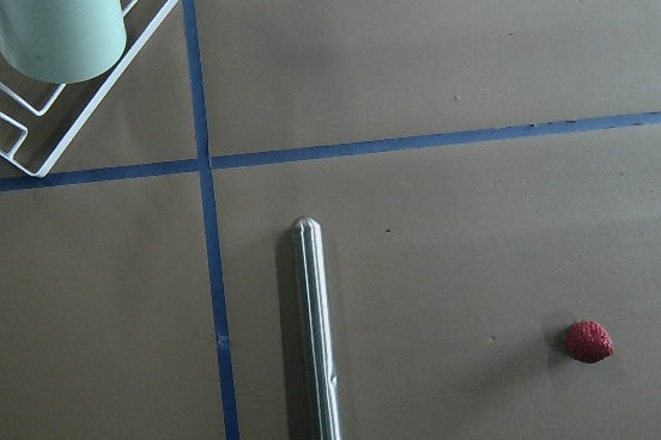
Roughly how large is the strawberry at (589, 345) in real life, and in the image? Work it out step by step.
Actual size ~ 3.0 cm
Edge pixels: (589, 321), (589, 362)
Size in the image = 362 - 321 = 41 px
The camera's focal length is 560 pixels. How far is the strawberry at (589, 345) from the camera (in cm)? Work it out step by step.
Distance = focal length * actual size / size in the image = 560 * 3.0 / 41 = 41.0 cm
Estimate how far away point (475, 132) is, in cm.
44.5
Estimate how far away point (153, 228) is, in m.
0.420
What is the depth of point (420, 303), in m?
0.427
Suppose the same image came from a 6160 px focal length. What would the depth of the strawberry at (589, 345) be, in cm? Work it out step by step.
Distance = focal length * actual size / size in the image = 6160 * 3.0 / 41 = 450.7 cm
